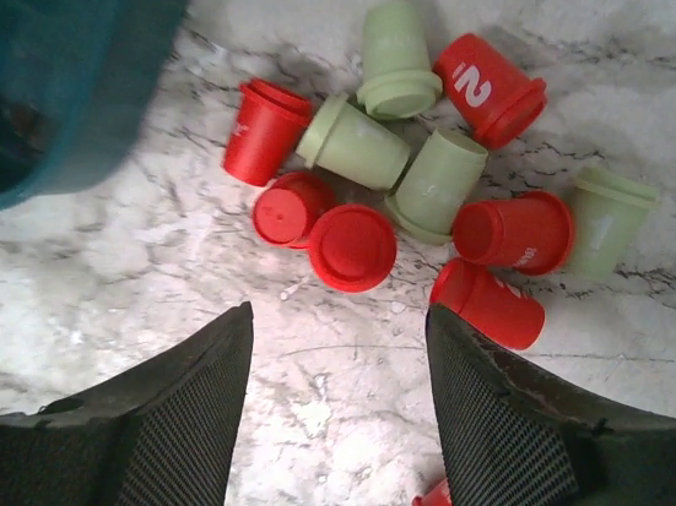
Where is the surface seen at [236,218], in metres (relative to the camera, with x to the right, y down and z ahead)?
(-0.051, -0.017, 0.244)

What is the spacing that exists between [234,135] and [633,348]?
8.18 inches

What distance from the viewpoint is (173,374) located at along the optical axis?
9.0 centimetres

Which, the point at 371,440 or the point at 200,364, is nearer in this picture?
the point at 200,364

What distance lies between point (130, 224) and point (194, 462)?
188 millimetres

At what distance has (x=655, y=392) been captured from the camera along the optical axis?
221mm

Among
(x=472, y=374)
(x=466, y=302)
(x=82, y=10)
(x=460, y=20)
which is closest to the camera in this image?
(x=472, y=374)

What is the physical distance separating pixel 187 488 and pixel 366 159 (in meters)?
0.149

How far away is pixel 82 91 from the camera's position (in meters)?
0.180

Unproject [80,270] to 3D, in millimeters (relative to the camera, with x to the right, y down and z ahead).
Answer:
(-138, 9, 259)

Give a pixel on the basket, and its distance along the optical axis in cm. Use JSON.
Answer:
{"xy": [60, 75], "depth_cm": 24.7}

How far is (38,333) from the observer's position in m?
0.266

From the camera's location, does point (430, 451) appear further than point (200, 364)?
Yes

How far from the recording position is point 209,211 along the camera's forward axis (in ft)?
0.806

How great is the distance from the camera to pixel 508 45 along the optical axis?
218 mm

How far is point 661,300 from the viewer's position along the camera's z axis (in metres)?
0.217

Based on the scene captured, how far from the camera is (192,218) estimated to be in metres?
0.247

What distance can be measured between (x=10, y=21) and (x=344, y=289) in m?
0.222
